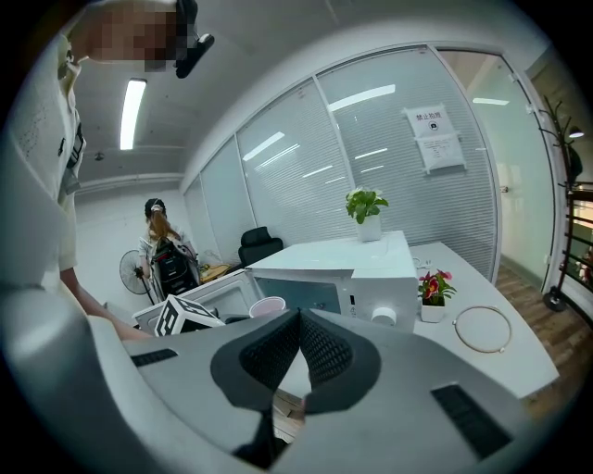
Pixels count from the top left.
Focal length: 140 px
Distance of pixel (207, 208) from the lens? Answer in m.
2.181 m.
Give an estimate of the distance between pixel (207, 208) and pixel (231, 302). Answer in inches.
They're about 93.5 in apart.
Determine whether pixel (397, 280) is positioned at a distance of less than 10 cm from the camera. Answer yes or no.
no
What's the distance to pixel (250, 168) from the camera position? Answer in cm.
147.7 cm, roughly.
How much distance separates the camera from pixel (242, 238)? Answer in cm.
150.4 cm from the camera.
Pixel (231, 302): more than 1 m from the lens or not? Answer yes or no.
no
